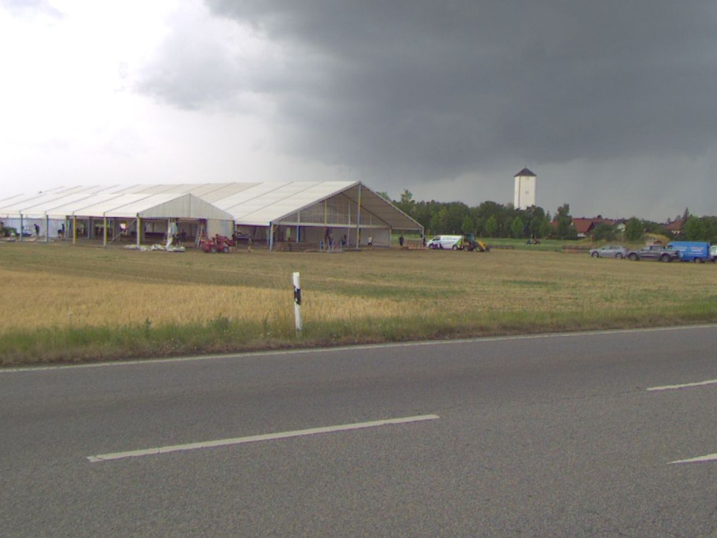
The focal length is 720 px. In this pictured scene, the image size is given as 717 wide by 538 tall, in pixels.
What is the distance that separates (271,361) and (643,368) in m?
4.55

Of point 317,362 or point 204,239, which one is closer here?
point 317,362

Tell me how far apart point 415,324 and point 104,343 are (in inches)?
203

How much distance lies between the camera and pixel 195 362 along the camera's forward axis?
8.53m

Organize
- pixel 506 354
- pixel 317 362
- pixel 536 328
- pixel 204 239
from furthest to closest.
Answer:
pixel 204 239, pixel 536 328, pixel 506 354, pixel 317 362

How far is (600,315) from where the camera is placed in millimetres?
14714

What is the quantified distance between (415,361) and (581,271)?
4041 cm

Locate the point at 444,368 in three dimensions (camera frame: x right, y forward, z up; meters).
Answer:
(0.98, 8.61, -1.11)

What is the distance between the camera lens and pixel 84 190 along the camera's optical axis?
249 feet

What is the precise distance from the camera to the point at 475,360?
920 centimetres

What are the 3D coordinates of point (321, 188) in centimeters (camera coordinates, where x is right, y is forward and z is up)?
(-417, 7922, 846)

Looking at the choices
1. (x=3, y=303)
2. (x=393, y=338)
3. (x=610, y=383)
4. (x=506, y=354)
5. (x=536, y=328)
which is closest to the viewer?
(x=610, y=383)

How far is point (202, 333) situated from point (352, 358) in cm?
230

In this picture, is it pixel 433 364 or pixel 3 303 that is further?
pixel 3 303

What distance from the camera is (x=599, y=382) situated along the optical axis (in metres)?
8.05

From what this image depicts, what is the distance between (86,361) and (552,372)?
547 cm

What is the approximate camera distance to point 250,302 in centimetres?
1663

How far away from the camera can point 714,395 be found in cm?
775

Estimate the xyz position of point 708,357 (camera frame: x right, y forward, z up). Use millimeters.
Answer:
(4728, 10269, -1135)

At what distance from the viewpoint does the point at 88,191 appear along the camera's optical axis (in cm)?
7587

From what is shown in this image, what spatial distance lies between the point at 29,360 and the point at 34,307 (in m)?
6.24

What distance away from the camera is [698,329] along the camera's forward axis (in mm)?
13575

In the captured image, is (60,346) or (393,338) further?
(393,338)
